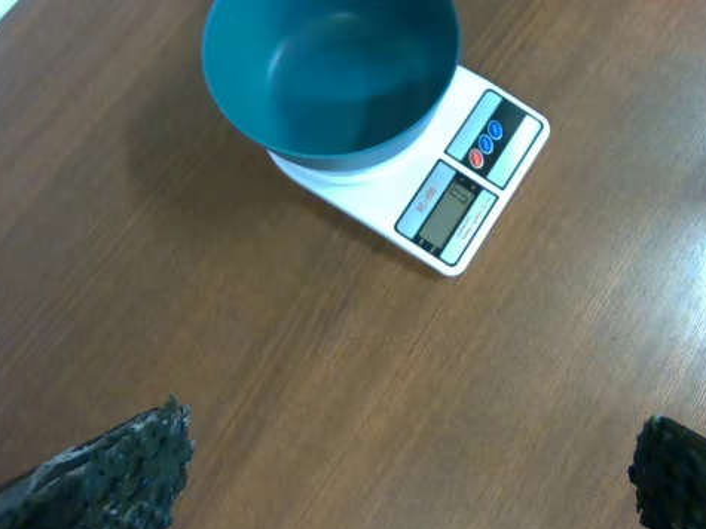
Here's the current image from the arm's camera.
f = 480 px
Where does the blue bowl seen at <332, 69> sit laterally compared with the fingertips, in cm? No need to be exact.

Best guess: 7 cm left.

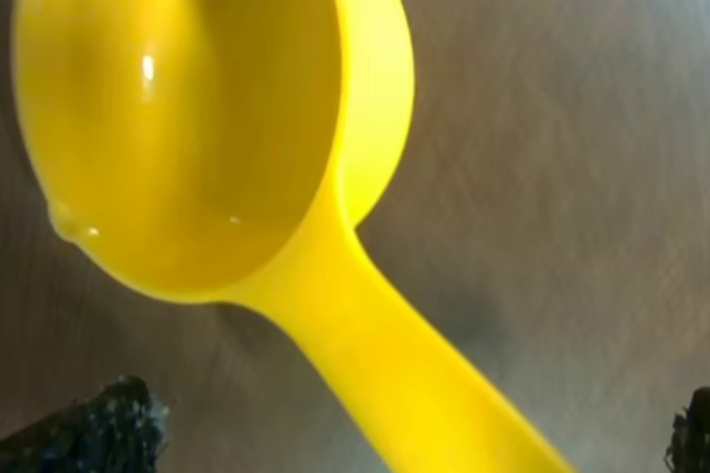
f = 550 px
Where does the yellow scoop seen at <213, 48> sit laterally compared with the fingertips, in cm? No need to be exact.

Best guess: 4 cm left.

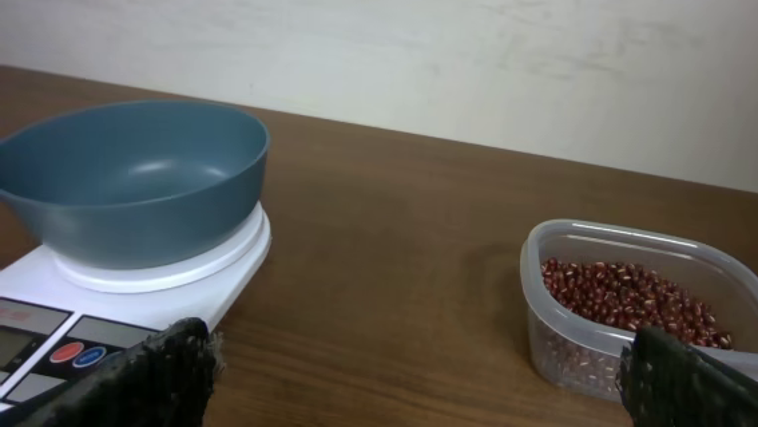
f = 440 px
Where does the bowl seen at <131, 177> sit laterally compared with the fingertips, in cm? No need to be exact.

Best guess: 25 cm left.

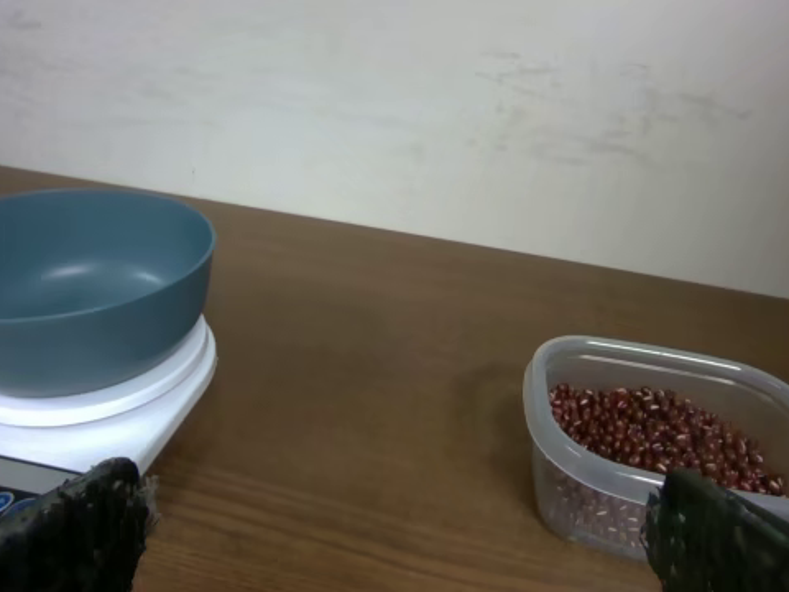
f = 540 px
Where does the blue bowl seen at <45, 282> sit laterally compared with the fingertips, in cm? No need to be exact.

Best guess: 25 cm left.

